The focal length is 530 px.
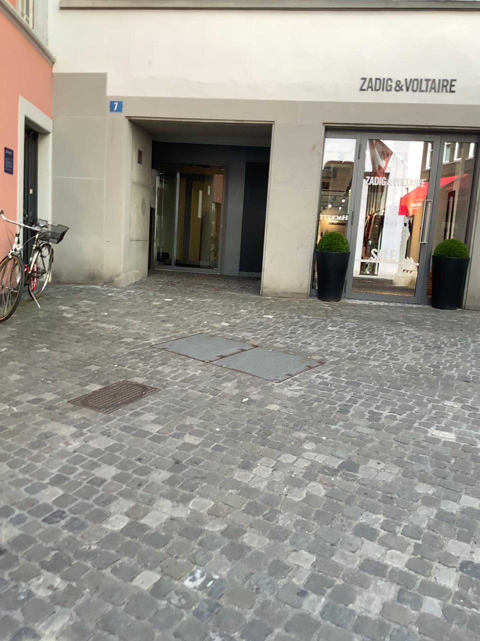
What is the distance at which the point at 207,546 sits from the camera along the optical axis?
2051mm

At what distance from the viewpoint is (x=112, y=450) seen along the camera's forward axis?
279 centimetres

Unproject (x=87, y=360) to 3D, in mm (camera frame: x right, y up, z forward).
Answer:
(-1235, -337, 4285)

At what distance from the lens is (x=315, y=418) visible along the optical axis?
3.30 metres

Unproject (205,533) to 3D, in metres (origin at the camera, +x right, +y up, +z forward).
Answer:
(-0.14, -0.85, 2.12)

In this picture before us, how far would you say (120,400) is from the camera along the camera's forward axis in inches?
136

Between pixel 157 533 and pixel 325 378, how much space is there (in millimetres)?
2212

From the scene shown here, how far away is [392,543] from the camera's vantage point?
2.11 metres

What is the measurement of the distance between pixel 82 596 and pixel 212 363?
2637 millimetres

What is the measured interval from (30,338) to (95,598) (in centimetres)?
349

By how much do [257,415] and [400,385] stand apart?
1265mm

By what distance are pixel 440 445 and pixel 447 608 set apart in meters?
1.29

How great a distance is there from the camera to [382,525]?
2.22m

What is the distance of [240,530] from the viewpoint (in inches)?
84.6

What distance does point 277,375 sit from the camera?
4.08 metres

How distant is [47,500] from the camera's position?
2322 millimetres

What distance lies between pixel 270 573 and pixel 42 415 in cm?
185

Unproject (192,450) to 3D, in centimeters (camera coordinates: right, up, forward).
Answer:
(-26, -70, 281)
